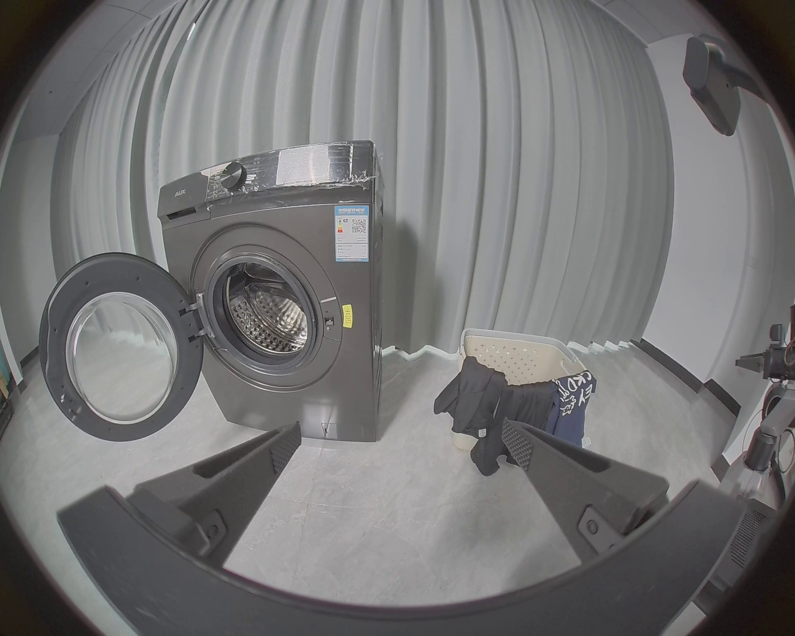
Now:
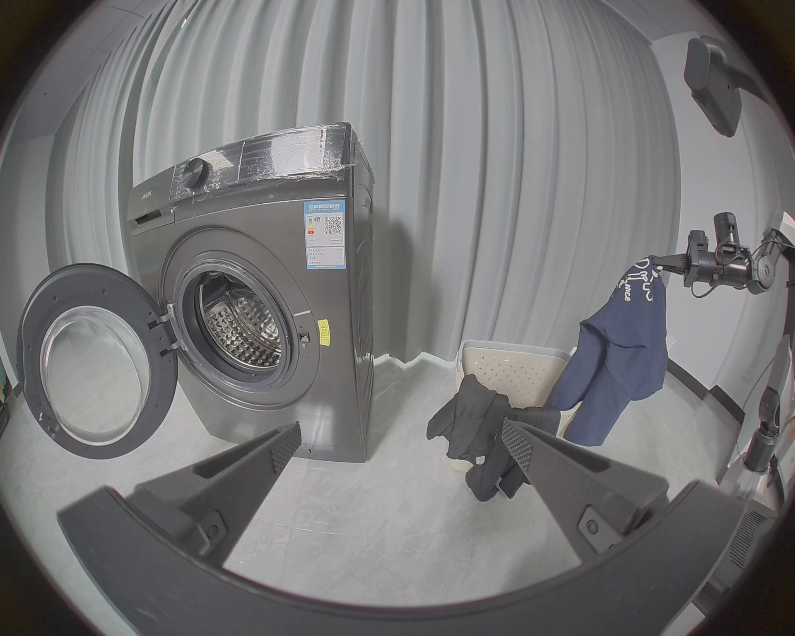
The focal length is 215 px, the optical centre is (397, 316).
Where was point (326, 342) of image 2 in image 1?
[348, 324]
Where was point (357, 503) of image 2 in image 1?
[370, 479]
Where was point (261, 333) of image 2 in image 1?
[276, 325]
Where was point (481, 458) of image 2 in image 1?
[483, 431]
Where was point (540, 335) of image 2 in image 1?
[537, 329]
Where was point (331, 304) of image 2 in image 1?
[355, 291]
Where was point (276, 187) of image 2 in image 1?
[311, 192]
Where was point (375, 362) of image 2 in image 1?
[383, 353]
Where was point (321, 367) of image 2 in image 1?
[343, 348]
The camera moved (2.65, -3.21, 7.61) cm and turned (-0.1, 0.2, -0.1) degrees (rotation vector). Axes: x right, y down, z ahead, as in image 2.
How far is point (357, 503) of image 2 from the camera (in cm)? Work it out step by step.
Match in image 1: (370, 479)
Lens distortion: too large to triangulate
Estimated depth ≈ 48.5 cm
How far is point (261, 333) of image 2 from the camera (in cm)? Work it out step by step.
Match in image 1: (276, 325)
Lens distortion: too large to triangulate
Estimated depth ≈ 70.3 cm
